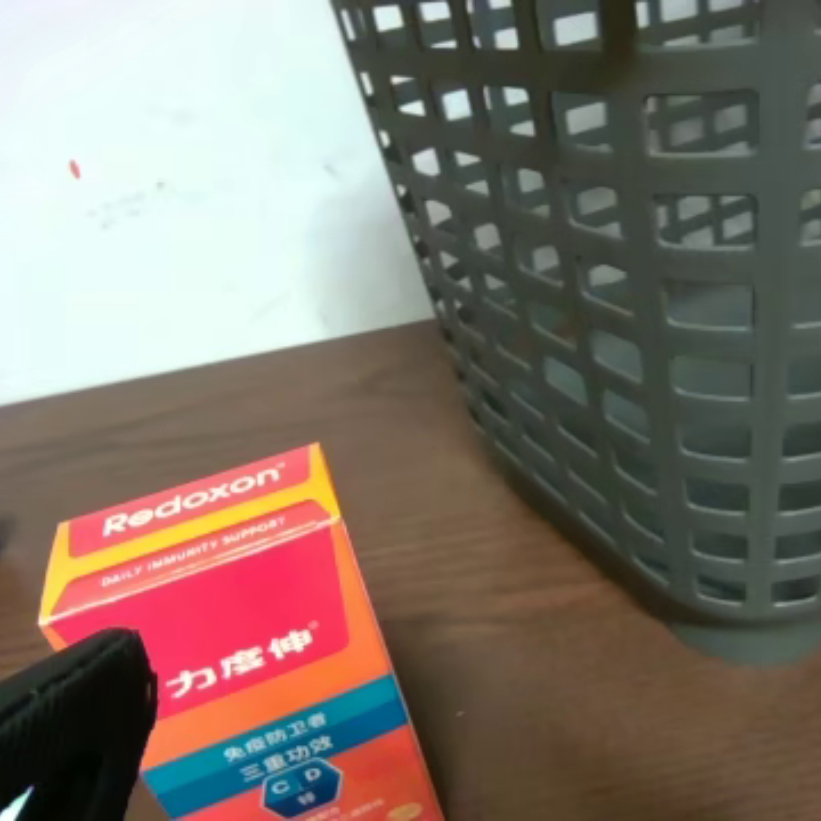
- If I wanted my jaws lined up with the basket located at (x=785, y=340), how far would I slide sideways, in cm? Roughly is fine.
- right: 7 centimetres
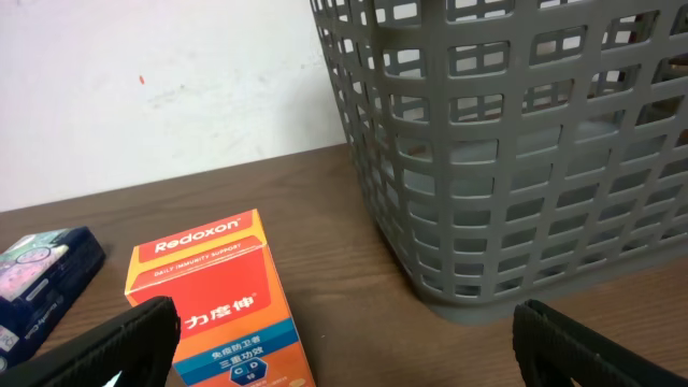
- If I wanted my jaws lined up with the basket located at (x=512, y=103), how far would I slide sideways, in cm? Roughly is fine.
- right: 8 centimetres
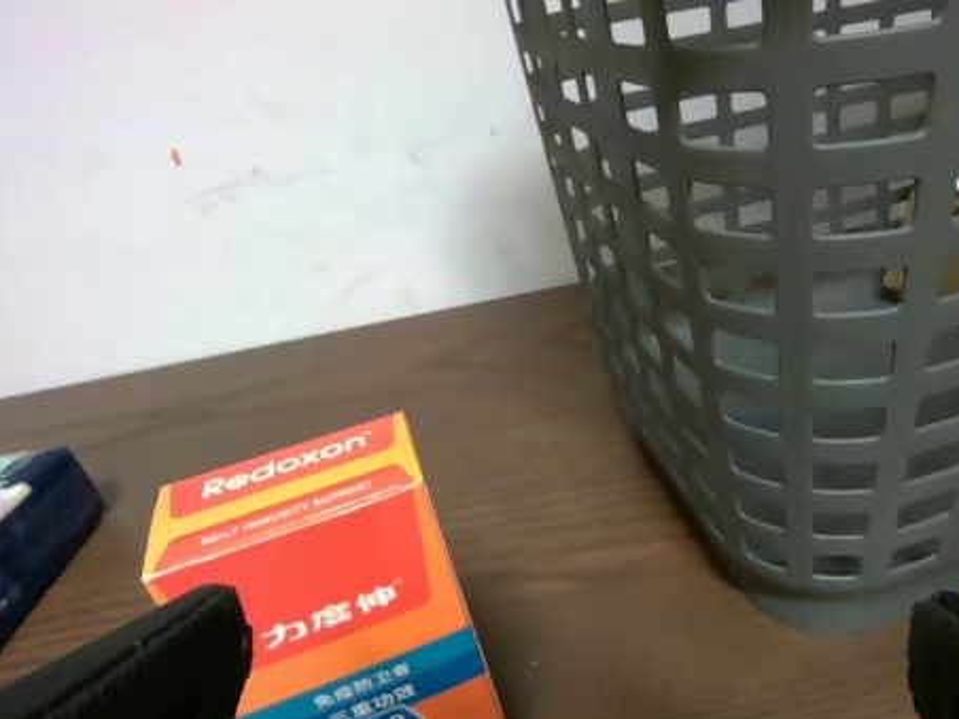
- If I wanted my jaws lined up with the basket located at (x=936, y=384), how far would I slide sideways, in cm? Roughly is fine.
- right: 10 centimetres
